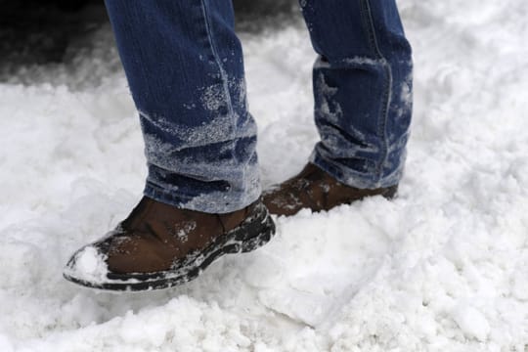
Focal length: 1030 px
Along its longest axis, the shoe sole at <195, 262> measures 1 foot.
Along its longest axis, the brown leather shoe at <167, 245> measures 1 foot.
